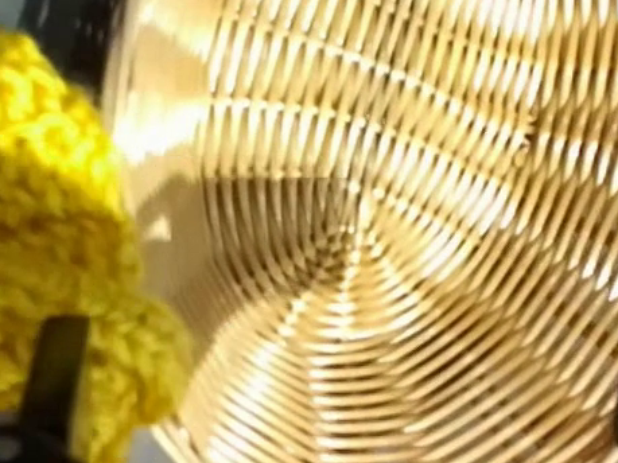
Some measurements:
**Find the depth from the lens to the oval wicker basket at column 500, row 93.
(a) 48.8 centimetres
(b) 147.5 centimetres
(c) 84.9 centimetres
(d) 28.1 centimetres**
d

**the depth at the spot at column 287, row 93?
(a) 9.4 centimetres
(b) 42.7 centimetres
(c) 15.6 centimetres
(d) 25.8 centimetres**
d

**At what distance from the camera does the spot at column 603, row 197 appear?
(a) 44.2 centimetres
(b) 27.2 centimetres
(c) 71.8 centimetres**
b

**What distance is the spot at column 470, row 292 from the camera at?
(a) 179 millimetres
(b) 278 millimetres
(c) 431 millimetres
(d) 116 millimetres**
b

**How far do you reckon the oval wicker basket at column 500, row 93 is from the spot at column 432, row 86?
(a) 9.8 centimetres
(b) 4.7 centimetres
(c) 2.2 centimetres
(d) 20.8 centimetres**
c

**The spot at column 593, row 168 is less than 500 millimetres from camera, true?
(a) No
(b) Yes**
b

